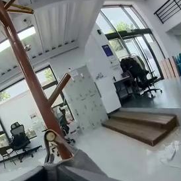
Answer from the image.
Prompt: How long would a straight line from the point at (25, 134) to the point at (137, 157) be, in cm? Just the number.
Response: 301.6

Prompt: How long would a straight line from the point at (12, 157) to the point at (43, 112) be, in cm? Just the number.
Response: 368.2

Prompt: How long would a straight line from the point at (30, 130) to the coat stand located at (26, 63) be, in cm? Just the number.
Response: 365.5

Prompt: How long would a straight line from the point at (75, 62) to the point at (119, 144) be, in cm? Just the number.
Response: 296.0

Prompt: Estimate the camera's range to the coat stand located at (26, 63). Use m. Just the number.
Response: 0.241

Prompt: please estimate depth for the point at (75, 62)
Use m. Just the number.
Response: 3.660

